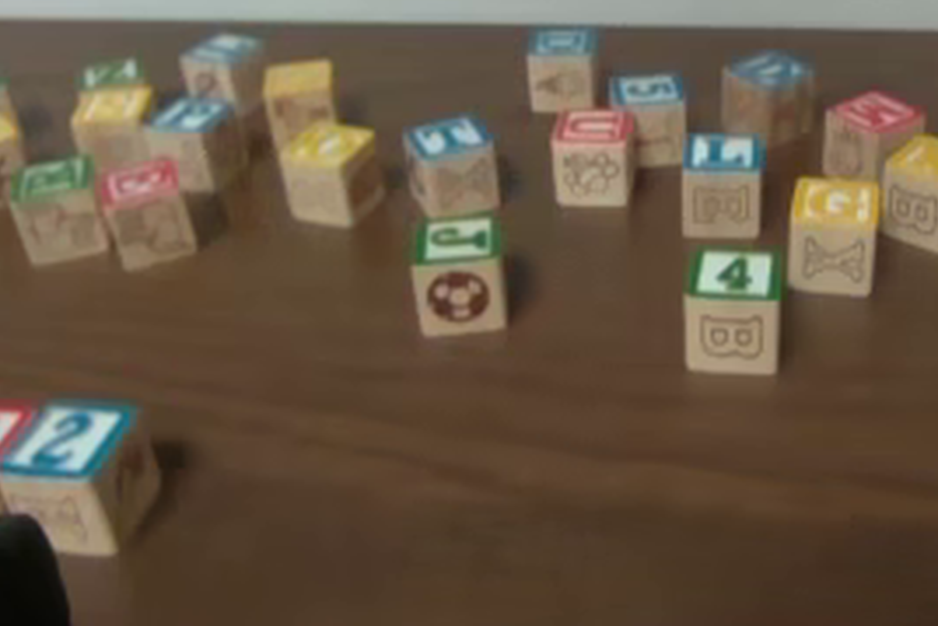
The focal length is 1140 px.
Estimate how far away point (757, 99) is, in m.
0.494
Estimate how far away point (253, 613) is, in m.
0.301
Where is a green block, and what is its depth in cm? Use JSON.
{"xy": [47, 180], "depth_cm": 44.5}
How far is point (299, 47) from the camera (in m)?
0.628
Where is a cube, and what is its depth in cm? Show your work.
Pixel: (78, 470)
Edge pixels: (29, 430), (144, 516)
Size in pixels = sqrt((144 - 29)^2 + (516 - 430)^2) = 144 px
True size: about 4.0 cm
Distance = focal length * true size / size in pixels = 1140 * 4.0 / 144 = 31.7 cm
